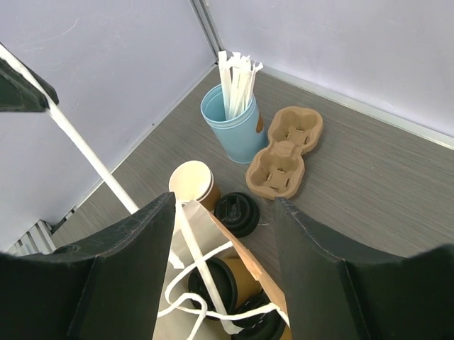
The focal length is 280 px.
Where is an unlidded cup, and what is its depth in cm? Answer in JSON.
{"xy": [242, 136], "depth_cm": 56.8}
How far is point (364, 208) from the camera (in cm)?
51.2
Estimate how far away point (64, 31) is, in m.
0.583
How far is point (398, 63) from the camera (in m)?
0.503
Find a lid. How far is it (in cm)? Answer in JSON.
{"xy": [237, 212], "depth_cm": 54.5}
